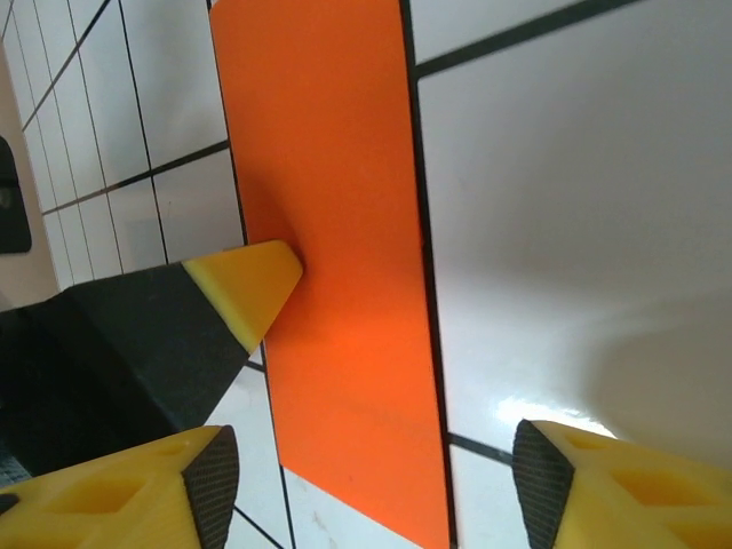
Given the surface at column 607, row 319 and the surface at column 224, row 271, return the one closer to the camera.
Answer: In the depth comparison of the surface at column 607, row 319 and the surface at column 224, row 271, the closer one is the surface at column 607, row 319.
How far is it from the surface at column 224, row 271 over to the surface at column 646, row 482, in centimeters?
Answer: The distance separating the surface at column 224, row 271 and the surface at column 646, row 482 is roughly 11.8 cm.
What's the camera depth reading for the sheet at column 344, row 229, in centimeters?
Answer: Along the camera's viewing axis, the sheet at column 344, row 229 is 14.6 cm out.
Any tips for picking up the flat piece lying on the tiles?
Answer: It looks thin and flat, so get a fingertip under an edge or slide it to a spot where an edge can be gripped.
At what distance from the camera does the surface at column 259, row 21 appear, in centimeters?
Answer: Looking through the camera, the surface at column 259, row 21 is about 15.7 cm away.
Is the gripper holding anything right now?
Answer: No, the jaws are open with nothing gripped between them.
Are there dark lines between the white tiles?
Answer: Yes, dark lines separate the white tiles.
